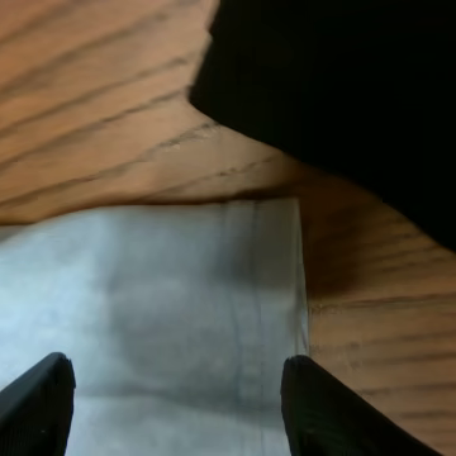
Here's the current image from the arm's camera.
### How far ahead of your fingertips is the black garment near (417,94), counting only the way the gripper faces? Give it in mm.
Roughly 14 millimeters ahead of the tips.

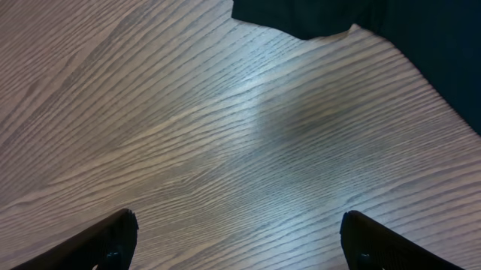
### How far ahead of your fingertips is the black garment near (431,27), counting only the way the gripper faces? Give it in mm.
Roughly 158 millimeters ahead of the tips.

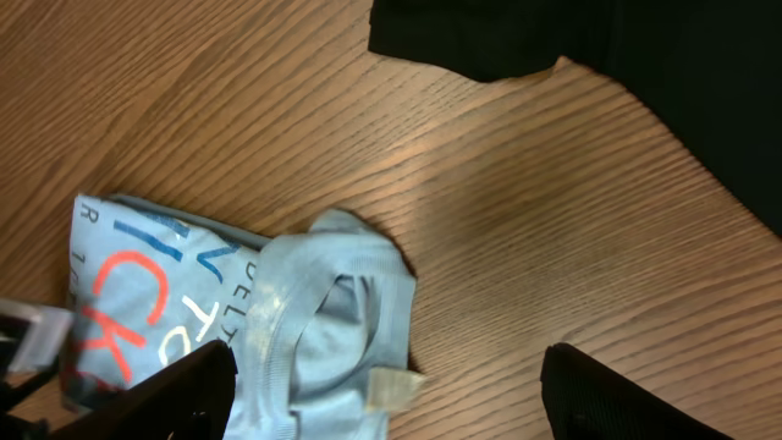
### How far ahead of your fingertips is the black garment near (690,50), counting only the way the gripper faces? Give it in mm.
Roughly 162 millimeters ahead of the tips.

